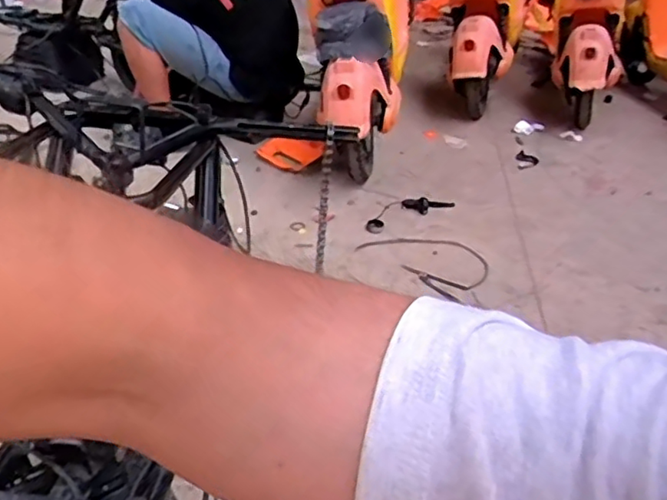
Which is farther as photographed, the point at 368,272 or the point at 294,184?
the point at 294,184

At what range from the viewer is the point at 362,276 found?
63.14 inches

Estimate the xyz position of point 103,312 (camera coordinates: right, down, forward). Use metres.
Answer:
(-0.058, 0.016, 0.153)

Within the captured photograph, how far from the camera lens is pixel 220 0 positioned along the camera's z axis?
1897 millimetres

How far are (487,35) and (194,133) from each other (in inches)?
85.19

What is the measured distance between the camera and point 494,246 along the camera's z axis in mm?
1752

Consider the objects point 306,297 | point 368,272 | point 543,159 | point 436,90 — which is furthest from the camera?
point 436,90

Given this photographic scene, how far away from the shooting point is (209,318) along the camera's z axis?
0.161m

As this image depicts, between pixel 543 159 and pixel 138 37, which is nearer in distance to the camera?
pixel 138 37

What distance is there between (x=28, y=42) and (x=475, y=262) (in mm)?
1974

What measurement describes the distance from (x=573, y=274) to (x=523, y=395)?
1.593m

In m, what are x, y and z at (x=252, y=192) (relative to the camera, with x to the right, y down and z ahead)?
(-0.238, -0.168, 1.781)

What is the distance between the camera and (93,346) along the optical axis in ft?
0.506

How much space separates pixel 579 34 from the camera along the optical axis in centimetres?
257.0

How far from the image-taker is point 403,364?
16.6cm

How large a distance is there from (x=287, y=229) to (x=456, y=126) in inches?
44.35

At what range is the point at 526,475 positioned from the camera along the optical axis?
6.29 inches

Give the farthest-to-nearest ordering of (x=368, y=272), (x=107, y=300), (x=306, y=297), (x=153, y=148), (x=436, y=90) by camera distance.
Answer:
1. (x=436, y=90)
2. (x=368, y=272)
3. (x=153, y=148)
4. (x=306, y=297)
5. (x=107, y=300)

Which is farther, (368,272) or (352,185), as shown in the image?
(352,185)

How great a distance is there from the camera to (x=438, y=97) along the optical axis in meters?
2.655

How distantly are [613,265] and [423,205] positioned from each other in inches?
22.60

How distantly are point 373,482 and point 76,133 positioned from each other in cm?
71.2

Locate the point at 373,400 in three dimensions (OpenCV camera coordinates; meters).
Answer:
(0.011, 0.040, 0.161)
